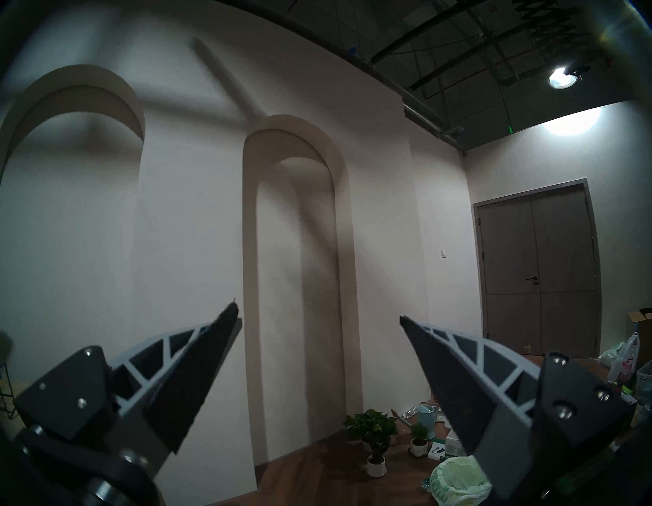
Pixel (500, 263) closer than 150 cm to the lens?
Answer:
no
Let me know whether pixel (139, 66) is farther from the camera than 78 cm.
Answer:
yes
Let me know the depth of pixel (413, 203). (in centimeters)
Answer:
227.0 cm
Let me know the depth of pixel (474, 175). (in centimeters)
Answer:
357.6 cm
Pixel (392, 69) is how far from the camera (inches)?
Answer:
134.6 in
